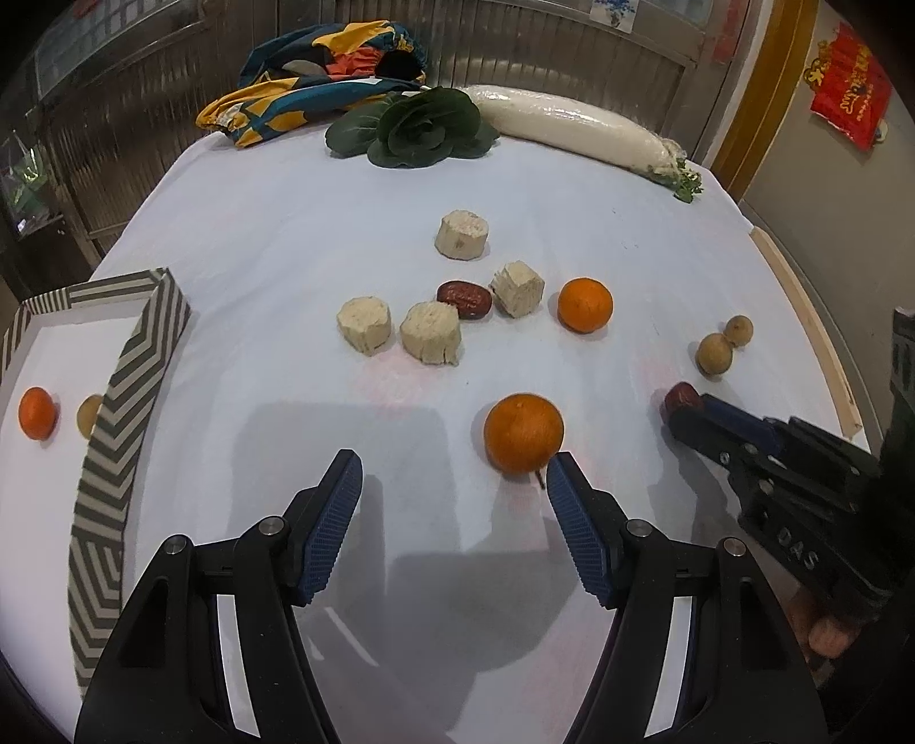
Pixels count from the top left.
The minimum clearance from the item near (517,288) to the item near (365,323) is 58 mm.
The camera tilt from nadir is 33 deg.
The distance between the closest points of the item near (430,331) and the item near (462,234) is 56 mm.
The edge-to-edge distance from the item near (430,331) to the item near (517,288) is 30 mm.
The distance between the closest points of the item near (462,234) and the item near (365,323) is 64 mm.
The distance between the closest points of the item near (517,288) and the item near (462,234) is 34 mm.
